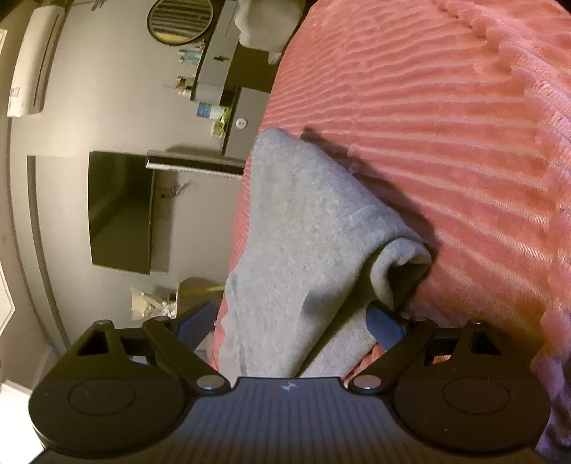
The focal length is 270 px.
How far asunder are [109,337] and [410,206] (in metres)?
0.16

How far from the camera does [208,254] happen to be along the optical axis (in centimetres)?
212.6

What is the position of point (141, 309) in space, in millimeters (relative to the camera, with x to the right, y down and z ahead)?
(-1329, 594, 1993)

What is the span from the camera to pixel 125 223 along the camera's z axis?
5.583 feet

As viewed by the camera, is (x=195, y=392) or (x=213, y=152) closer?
(x=195, y=392)

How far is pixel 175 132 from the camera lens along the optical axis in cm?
148.8

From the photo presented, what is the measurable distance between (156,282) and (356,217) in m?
2.39

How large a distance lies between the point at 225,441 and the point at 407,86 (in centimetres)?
21.0

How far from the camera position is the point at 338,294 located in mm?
133

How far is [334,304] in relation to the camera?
0.448ft

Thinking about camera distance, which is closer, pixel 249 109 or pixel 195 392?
pixel 195 392

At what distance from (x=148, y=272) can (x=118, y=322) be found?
2.847ft

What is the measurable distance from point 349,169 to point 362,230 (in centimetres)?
10.8

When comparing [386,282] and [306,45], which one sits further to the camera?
[306,45]

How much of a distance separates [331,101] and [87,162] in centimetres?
192.2

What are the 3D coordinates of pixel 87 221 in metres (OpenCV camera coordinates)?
(-1.610, -0.159, 1.603)

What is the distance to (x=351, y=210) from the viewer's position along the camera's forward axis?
134mm

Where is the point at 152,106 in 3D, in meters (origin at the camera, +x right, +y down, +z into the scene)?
(-0.897, -0.867, 1.349)

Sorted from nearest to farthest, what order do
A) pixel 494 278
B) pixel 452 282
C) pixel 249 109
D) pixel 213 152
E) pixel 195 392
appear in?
pixel 195 392, pixel 494 278, pixel 452 282, pixel 249 109, pixel 213 152

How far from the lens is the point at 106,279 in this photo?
1.92m

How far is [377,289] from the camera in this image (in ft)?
0.40

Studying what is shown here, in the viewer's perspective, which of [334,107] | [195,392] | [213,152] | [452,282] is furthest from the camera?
[213,152]

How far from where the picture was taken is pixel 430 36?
0.12m
